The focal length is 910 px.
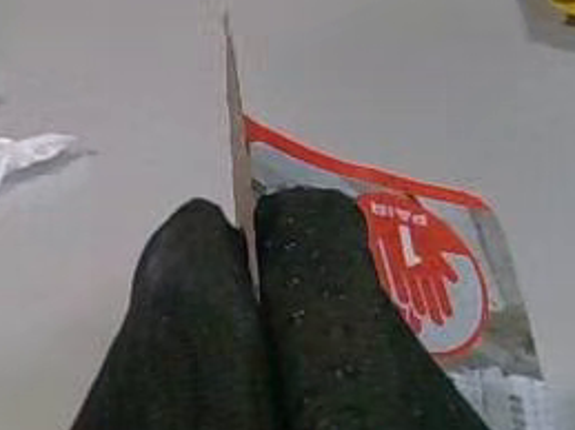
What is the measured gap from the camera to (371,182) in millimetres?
144

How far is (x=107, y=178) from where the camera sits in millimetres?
278

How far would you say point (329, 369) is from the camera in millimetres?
68

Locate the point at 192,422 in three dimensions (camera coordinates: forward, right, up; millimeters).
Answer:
(64, -7, -15)

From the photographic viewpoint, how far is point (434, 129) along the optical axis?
279mm

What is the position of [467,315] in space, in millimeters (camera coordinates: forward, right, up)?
(130, 24, -14)

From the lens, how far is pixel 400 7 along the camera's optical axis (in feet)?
1.17

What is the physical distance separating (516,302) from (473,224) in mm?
15

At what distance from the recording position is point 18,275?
0.795 ft

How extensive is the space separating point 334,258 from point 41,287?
0.17 metres

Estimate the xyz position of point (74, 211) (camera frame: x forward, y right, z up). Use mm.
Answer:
(265, -64, 1)

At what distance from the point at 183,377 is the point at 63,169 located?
229mm

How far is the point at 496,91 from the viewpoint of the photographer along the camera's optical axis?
0.29 m

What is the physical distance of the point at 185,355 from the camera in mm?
69

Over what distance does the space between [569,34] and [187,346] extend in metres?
0.28

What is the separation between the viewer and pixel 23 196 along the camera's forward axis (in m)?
0.27
